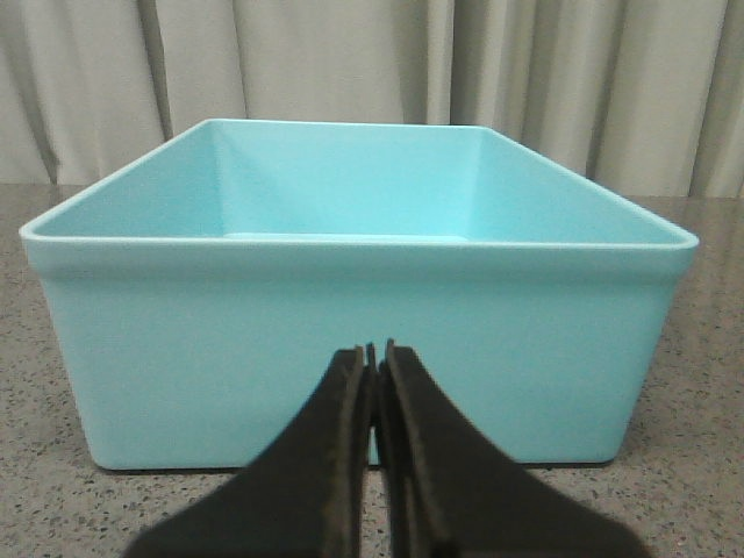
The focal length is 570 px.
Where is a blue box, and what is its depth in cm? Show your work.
Pixel: (362, 337)
Edge pixels: (45, 297), (675, 287)
Apparent size = sqrt((675 - 45)^2 + (297 - 287)^2) = 630 px
Real size ≈ 22.1 cm
Distance = focal length * real size / apparent size = 570 * 22.1 / 630 = 20.0 cm
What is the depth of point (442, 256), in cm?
19.6
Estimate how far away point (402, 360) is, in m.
0.11
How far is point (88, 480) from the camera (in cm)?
22.5
